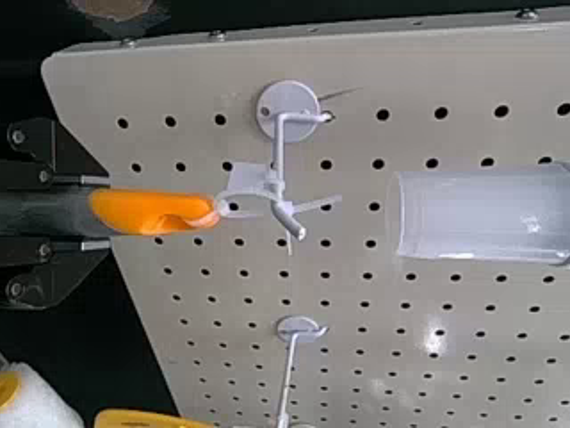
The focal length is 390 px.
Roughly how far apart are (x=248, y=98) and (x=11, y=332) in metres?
0.376

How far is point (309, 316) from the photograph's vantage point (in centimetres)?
30.1

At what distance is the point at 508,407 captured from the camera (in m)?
0.352

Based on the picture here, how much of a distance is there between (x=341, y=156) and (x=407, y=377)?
0.726 feet

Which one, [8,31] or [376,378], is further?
[376,378]

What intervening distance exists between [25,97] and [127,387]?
342 millimetres

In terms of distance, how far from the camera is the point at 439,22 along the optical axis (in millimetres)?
188

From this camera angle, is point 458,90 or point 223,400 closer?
point 458,90

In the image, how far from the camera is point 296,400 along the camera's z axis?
0.374m

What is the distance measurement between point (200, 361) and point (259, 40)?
0.924 ft

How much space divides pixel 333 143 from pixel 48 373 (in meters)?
0.434

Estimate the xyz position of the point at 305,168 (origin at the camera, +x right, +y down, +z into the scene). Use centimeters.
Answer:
(1.2, -2.6, 22.6)

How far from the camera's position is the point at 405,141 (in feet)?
0.695

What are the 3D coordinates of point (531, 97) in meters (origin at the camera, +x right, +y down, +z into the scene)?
(0.121, -0.057, 0.194)

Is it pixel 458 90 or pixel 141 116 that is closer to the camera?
pixel 458 90

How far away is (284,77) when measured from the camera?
19.7 centimetres

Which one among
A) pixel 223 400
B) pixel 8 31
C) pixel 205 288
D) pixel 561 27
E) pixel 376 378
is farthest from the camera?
pixel 223 400

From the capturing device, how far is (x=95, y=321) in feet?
1.199

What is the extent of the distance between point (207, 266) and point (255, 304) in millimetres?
50

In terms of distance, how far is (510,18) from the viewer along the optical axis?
185mm

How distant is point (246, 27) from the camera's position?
0.206 meters

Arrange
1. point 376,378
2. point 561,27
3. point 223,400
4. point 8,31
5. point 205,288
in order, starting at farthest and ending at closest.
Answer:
1. point 223,400
2. point 376,378
3. point 205,288
4. point 8,31
5. point 561,27

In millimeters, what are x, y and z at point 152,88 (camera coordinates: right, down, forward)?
(-72, -68, 205)
